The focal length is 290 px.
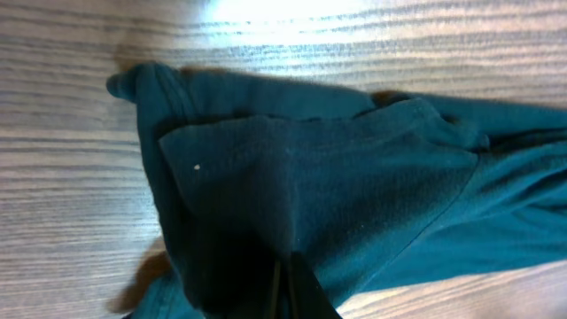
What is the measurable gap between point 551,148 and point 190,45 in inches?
10.38

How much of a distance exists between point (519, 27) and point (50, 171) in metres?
0.28

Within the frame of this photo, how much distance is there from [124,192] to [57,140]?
0.04 metres

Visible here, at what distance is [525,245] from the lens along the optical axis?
0.29 m

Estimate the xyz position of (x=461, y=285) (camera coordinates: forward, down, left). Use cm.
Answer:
(31.4, 13.8, -19.5)

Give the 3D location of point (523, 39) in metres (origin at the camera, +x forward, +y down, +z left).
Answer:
(0.180, -0.076, -0.151)

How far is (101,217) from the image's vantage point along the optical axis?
16.0cm

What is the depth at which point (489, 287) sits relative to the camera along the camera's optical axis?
0.34 meters

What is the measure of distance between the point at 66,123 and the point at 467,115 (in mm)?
234

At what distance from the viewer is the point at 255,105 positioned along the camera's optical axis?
15.0 centimetres

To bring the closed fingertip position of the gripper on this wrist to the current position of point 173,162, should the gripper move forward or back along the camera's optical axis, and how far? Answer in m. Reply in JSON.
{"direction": "forward", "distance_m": 0.044}

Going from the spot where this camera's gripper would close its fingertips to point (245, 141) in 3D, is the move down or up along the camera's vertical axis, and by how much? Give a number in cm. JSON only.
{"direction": "up", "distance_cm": 4.3}

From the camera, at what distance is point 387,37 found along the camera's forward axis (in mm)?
156

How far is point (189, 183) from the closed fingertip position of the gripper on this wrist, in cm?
6.9

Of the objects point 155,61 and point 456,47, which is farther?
point 456,47

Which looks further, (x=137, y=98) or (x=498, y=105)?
(x=498, y=105)

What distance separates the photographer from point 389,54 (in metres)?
0.16

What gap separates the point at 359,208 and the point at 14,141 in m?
0.18

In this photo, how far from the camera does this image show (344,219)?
7.25 inches

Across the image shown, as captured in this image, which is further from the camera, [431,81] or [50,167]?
[431,81]

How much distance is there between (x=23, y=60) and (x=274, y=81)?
10.7cm

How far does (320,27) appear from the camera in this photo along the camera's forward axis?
143 millimetres

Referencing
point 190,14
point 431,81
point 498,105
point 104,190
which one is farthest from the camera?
point 498,105

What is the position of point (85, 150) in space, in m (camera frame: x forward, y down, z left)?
(0.141, -0.005, 0.098)

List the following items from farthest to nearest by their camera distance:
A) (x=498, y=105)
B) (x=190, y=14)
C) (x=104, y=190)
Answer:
(x=498, y=105), (x=104, y=190), (x=190, y=14)

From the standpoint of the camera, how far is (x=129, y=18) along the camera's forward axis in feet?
0.40

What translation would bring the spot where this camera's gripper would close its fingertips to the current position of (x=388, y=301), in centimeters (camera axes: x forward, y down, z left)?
(19.2, 10.8, -10.5)
